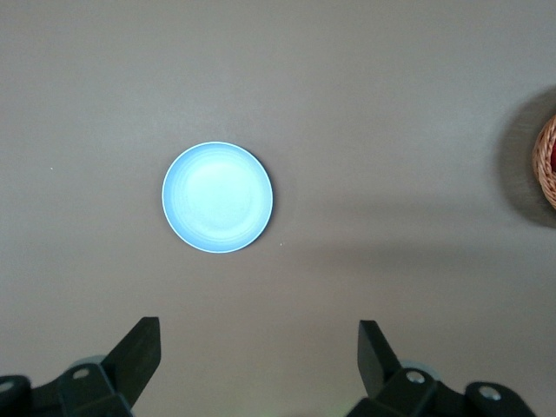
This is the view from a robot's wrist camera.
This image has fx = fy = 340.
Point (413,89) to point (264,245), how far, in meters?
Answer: Estimated: 0.383m.
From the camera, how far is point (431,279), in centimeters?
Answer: 62.9cm.
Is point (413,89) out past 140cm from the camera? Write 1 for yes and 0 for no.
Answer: 0
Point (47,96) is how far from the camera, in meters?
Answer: About 0.604m.
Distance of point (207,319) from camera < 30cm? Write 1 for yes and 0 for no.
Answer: 0
